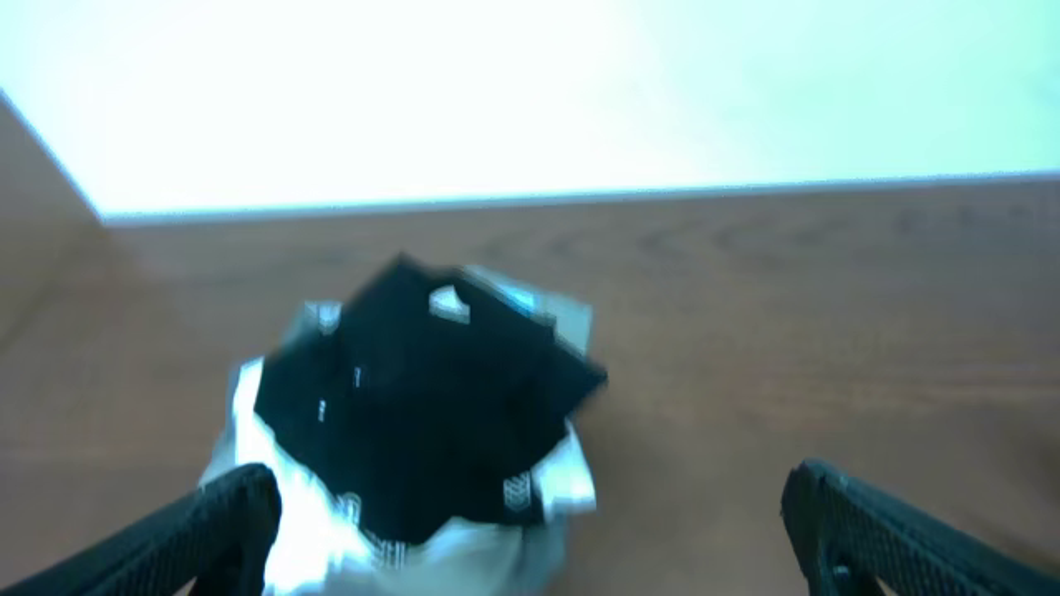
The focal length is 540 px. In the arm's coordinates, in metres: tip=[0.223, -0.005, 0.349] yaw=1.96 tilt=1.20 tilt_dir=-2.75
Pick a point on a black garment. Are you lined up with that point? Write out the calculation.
Black garment: pixel (451, 396)
Spot straight below the gripper: below the picture
Gap right in the picture ≈ -0.055 m
Gap up in the picture ≈ 0.154 m
Picture right, in the arm's axes = (cos(yaw), sin(yaw)) = (cos(1.96), sin(1.96)) = (-0.379, 0.925)
Picture up, in the arm's axes = (-sin(yaw), cos(yaw)) = (-0.925, -0.379)
Move = gap right * picture right + gap up * picture up = -0.055 * (-0.379, 0.925) + 0.154 * (-0.925, -0.379) = (-0.122, -0.109) m
New position = tip + move = (0.223, -0.005) + (-0.122, -0.109) = (0.101, -0.114) m
Length of the move = sqrt((-0.122)^2 + (-0.109)^2) = 0.164 m
Lined up (within 0.02 m)? 0.164 >= 0.02, so no
